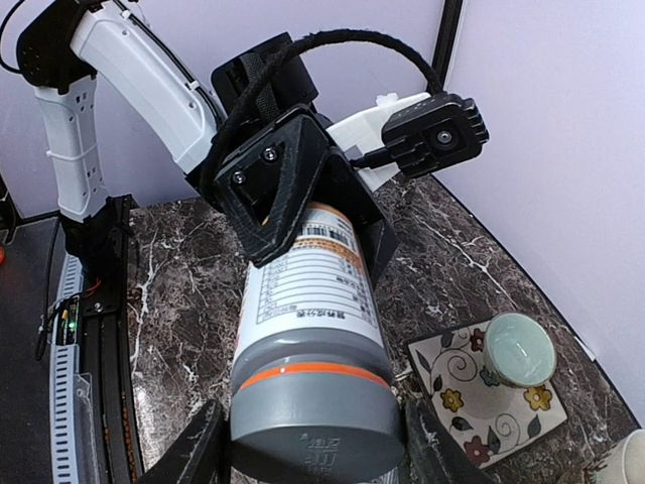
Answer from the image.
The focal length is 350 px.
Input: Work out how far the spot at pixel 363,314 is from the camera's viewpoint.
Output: roughly 10.4 centimetres
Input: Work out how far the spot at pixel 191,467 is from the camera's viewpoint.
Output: roughly 6.1 centimetres
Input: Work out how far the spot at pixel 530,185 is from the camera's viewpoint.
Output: roughly 58.3 centimetres
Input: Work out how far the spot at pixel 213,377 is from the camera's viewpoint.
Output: roughly 41.3 centimetres
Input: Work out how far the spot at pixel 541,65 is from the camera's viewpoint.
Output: roughly 48.4 centimetres
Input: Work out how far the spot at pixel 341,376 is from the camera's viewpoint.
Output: roughly 8.1 centimetres
